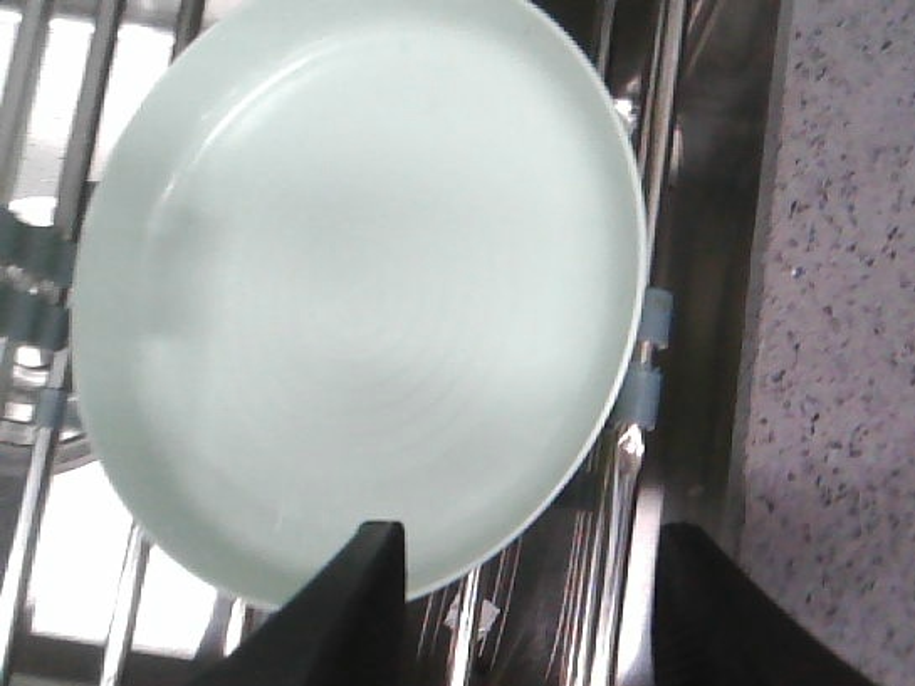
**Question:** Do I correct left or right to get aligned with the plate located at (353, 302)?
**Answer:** left

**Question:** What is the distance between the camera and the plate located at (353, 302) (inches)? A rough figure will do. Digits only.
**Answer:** 10

